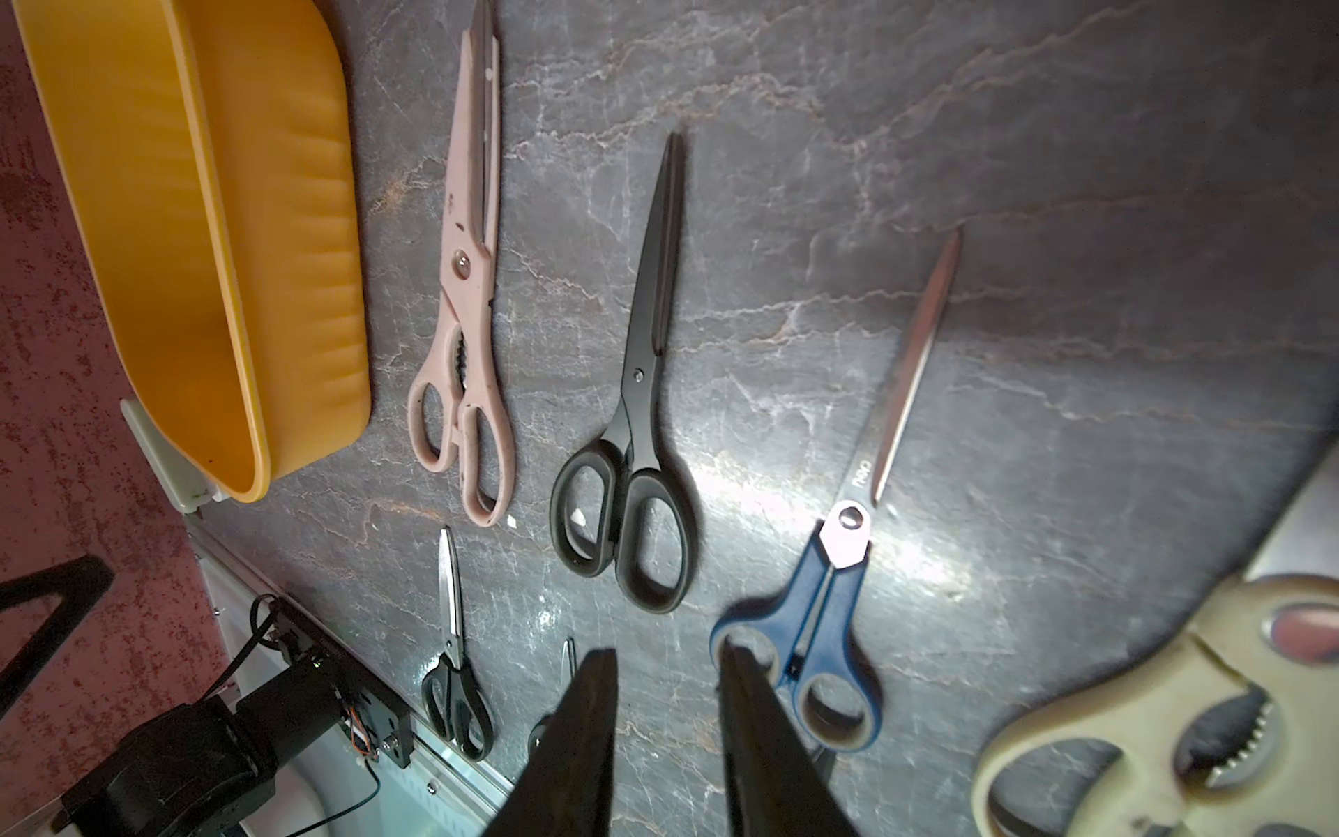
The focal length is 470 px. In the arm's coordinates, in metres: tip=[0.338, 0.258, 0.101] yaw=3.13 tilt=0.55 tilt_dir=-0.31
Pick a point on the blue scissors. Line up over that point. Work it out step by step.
Blue scissors: at (806, 623)
Where the gripper would land: (789, 494)
Error right in the image ≈ 0.011 m
Error up in the image ≈ -0.044 m
Image right, in the arm's axes = (cos(yaw), sin(yaw)) = (cos(3.13), sin(3.13)) = (-1.000, 0.012)
Image up, in the arm's axes = (-sin(yaw), cos(yaw)) = (-0.012, -1.000)
Move = error right × image right + error up × image up = 0.011 × (-1.000, 0.012) + (-0.044) × (-0.012, -1.000) = (-0.010, 0.044) m
New position = tip + move = (0.338, 0.258) + (-0.010, 0.044) = (0.328, 0.302) m
Length of the move = √((-0.010)² + 0.044²) = 0.045 m
Lined up already (within 0.02 m)? 0.045 ≥ 0.02, so no
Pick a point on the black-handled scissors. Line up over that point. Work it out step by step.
Black-handled scissors: at (621, 455)
Where the gripper would land: (789, 494)
Error right in the image ≈ -0.068 m
Error up in the image ≈ 0.002 m
Image right, in the arm's axes = (cos(yaw), sin(yaw)) = (cos(3.13), sin(3.13)) = (-1.000, 0.012)
Image up, in the arm's axes = (-sin(yaw), cos(yaw)) = (-0.012, -1.000)
Move = error right × image right + error up × image up = -0.068 × (-1.000, 0.012) + 0.002 × (-0.012, -1.000) = (0.068, -0.003) m
New position = tip + move = (0.338, 0.258) + (0.068, -0.003) = (0.406, 0.255) m
Length of the move = √(0.068² + (-0.003)²) = 0.068 m
Lined up already (within 0.02 m)? 0.068 ≥ 0.02, so no
